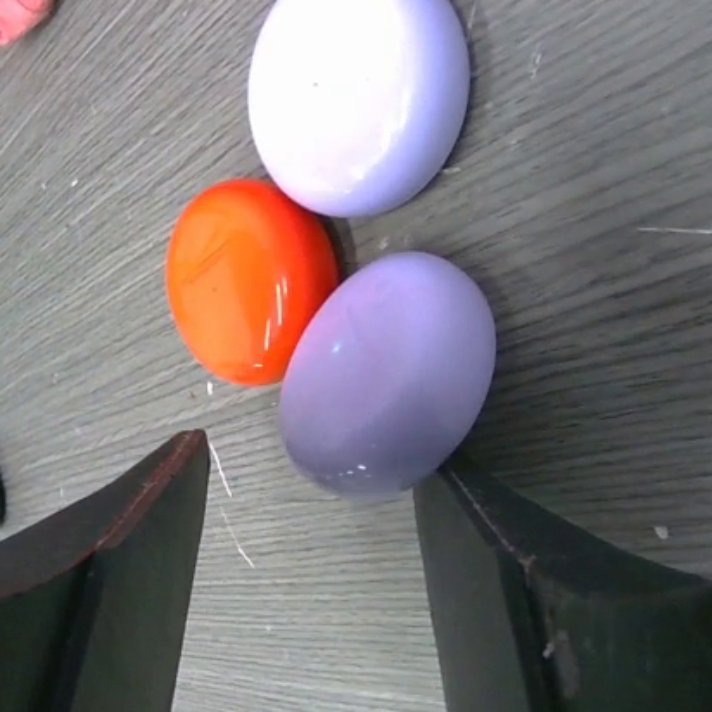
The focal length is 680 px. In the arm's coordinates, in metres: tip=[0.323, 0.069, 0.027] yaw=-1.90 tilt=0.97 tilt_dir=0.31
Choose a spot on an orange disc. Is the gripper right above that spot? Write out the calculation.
Orange disc: pixel (253, 273)
Going straight down, the gripper lands at: (361, 432)
Error right in the image ≈ -0.011 m
Error up in the image ≈ 0.038 m
Image right, in the arm's axes = (cos(yaw), sin(yaw)) = (cos(-1.90), sin(-1.90)) = (-0.323, -0.946)
Image up, in the arm's axes = (-sin(yaw), cos(yaw)) = (0.946, -0.323)
Move = error right × image right + error up × image up = -0.011 × (-0.323, -0.946) + 0.038 × (0.946, -0.323) = (0.040, -0.002) m
Target = tip + move = (0.323, 0.069) + (0.040, -0.002) = (0.363, 0.067) m
Distance to move = √(0.040² + (-0.002)²) = 0.040 m
Lined up (within 0.02 m)? 0.040 ≥ 0.02, so no
